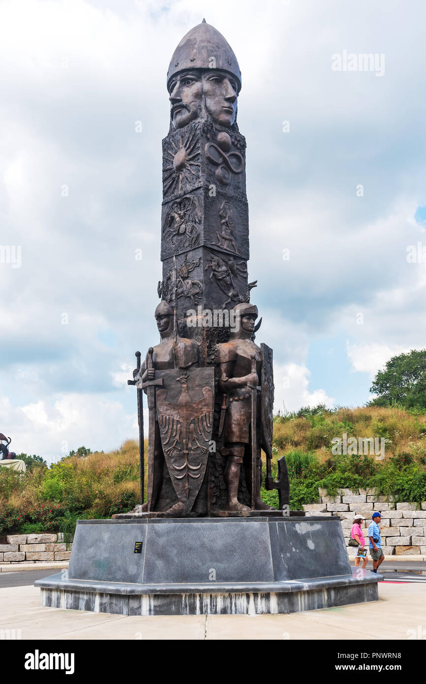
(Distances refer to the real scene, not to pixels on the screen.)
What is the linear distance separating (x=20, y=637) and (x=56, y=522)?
1338 centimetres

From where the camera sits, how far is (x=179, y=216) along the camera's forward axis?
9.03 metres

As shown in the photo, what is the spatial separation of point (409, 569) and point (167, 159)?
9722 mm

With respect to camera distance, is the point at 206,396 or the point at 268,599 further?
the point at 206,396

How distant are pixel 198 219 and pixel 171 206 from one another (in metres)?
0.66

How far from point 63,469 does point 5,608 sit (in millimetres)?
14229

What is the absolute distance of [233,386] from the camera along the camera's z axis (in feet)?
26.1

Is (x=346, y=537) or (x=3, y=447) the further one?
(x=3, y=447)

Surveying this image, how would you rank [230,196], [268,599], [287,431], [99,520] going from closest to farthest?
[268,599]
[99,520]
[230,196]
[287,431]

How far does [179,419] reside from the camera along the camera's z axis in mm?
7676

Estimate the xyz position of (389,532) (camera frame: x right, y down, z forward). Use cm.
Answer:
(500, 539, 1800)

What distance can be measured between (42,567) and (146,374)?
32.0 feet

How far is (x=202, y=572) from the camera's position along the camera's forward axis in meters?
6.48

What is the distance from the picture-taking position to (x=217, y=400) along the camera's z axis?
807cm

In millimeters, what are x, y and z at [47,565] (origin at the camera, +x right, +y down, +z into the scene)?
(-4091, 5542, 15742)

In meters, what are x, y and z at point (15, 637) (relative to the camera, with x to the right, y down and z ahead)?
(-1.56, 2.33, 5.01)

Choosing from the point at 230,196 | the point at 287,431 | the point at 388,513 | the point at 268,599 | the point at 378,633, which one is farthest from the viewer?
the point at 287,431

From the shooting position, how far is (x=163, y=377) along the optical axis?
7.93 m

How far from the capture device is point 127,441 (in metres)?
26.8

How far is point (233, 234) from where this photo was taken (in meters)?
9.05

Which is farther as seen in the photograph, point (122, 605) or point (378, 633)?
point (122, 605)

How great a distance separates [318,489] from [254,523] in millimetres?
13435

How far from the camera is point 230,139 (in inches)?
365
